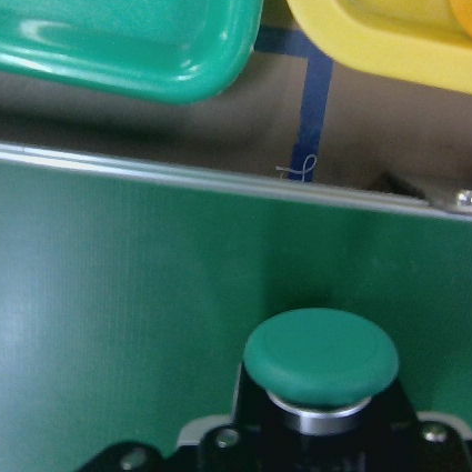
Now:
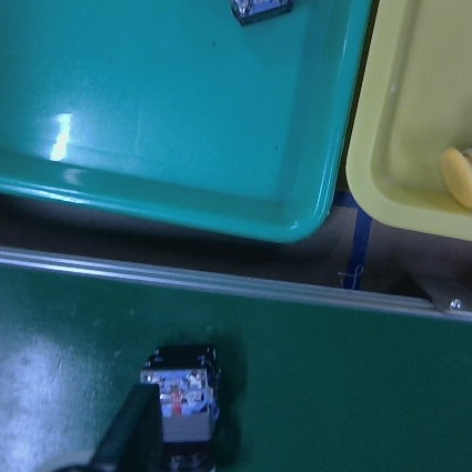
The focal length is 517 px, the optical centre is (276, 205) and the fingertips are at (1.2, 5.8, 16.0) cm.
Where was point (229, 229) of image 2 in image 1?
[82, 75]
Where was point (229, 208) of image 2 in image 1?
[88, 45]
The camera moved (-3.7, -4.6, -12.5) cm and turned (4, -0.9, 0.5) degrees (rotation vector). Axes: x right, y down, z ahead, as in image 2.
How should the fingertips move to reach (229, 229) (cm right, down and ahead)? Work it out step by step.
Same point in image 1: (82, 75)
Lens distortion: small
Without the rotation = (82, 75) rotated by (-4, 0.9, -0.5) degrees = (93, 115)
Disparity in x = 93 − 229 = -136 px
Pixels from centre = 93 − 276 = -183 px
Depth = (focal length × move right − pixels from centre × move ahead) ÷ disparity = (517 × (-3.7) − (-183) × (-12.5)) ÷ (-136) = (-1912.9 − 2287.5) ÷ (-136) = -4200.4 ÷ (-136) = 30.9 cm
Right of the camera = (x − centre x) × depth ÷ focal length = (229 − 276) × 30.9 ÷ 517 = -2.8 cm
Down from the camera = (y − centre y) × depth ÷ focal length = (229 − 205) × 30.9 ÷ 517 = 1.4 cm
From the fingertips = (right, down, depth) − fingertips = (-2.8, 1.4, 30.9) − (1.2, 5.8, 16.0) = (-4.0, -4.4, 14.9) cm
If I closed now, would that point be between the fingertips? no
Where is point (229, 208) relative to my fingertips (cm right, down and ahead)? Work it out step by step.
Same point in image 1: (88, 45)
Lens distortion: small
Without the rotation = (88, 45) rotated by (-4, 0.9, -0.5) degrees = (99, 86)
Disparity in x = 99 − 229 = -130 px
Pixels from centre = 99 − 276 = -177 px
Depth = (focal length × move right − pixels from centre × move ahead) ÷ disparity = (517 × (-3.7) − (-177) × (-12.5)) ÷ (-130) = (-1912.9 − 2212.5) ÷ (-130) = -4125.4 ÷ (-130) = 31.7 cm
Right of the camera = (x − centre x) × depth ÷ focal length = (229 − 276) × 31.7 ÷ 517 = -2.9 cm
Down from the camera = (y − centre y) × depth ÷ focal length = (208 − 205) × 31.7 ÷ 517 = 0.2 cm
From the fingertips = (right, down, depth) − fingertips = (-2.9, 0.2, 31.7) − (1.2, 5.8, 16.0) = (-4.1, -5.6, 15.7) cm
If I closed now, would that point be between the fingertips? no
